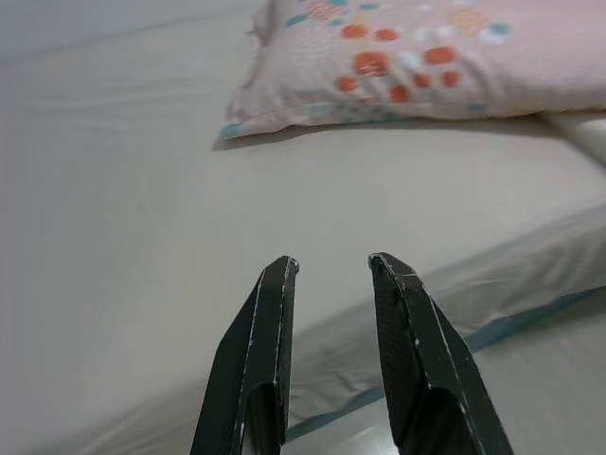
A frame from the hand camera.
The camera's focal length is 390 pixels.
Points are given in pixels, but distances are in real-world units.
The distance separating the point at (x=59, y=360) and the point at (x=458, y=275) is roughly 18.2 in.
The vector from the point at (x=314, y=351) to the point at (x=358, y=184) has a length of 9.0 in.
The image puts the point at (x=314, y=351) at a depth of 17.4 in.
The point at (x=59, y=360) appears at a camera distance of 16.3 in.
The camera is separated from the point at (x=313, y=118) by 22.9 in.
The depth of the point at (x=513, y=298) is 22.7 in.
